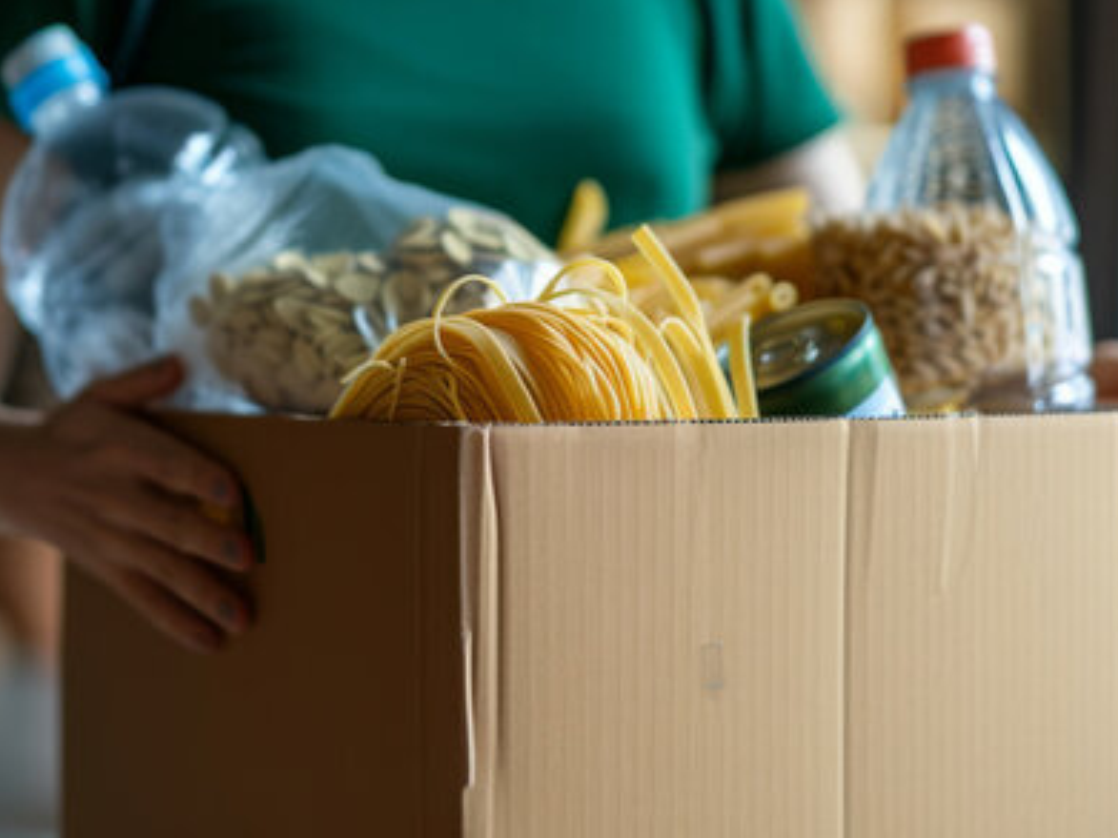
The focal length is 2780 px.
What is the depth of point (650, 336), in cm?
95.8
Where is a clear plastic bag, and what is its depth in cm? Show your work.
Position in the image: (230, 255)
Endpoints: (1, 238), (544, 278)
Size in pixels = sqrt((544 - 1)**2 + (278 - 238)**2) = 544 px
Actual size ~ 23.4 cm
Depth = focal length * actual size / size in pixels = 2780 * 23.4 / 544 = 119.6 cm
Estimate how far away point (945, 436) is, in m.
0.94
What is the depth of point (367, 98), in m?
1.28
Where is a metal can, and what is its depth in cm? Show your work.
Position in the image: (824, 364)
Endpoints: (750, 341), (896, 384)
Size in pixels = sqrt((896 - 750)**2 + (384 - 341)**2) = 152 px
Actual size ~ 5.4 cm
Depth = focal length * actual size / size in pixels = 2780 * 5.4 / 152 = 98.8 cm
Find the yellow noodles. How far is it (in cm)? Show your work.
Position in the image: (556, 358)
Endpoints: (347, 381), (744, 341)
Size in pixels = sqrt((744 - 347)**2 + (381 - 341)**2) = 399 px
Actual size ~ 13.5 cm
Depth = focal length * actual size / size in pixels = 2780 * 13.5 / 399 = 94.1 cm
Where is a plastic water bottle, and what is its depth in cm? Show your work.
Position in the image: (990, 230)
Endpoints: (927, 35), (1047, 410)
Size in pixels = sqrt((1047 - 927)**2 + (410 - 35)**2) = 394 px
Actual size ~ 15.9 cm
Depth = focal length * actual size / size in pixels = 2780 * 15.9 / 394 = 112.2 cm
